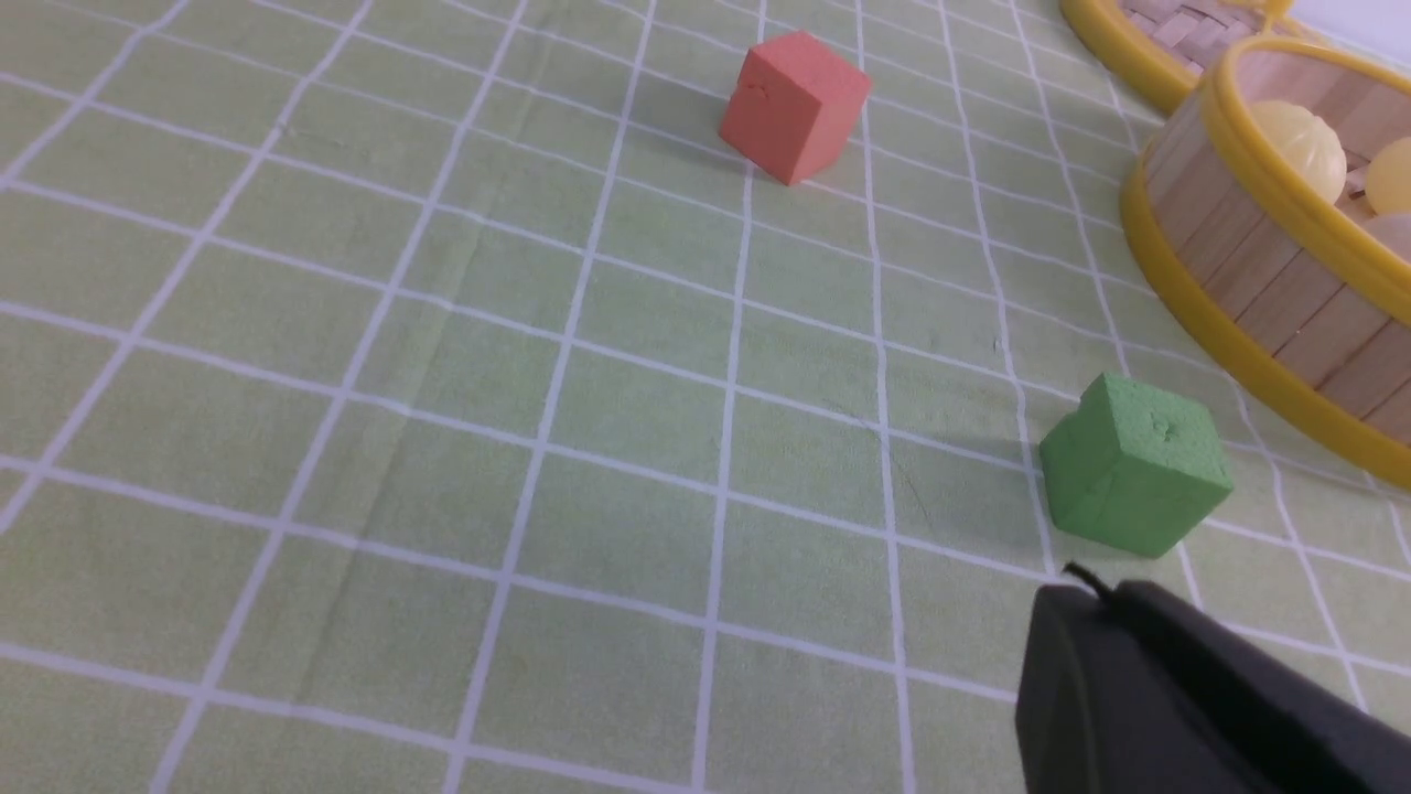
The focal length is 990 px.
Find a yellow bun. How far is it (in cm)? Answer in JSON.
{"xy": [1301, 136], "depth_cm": 38.5}
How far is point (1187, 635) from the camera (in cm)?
10.1
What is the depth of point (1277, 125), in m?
0.39
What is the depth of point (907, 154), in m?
0.41
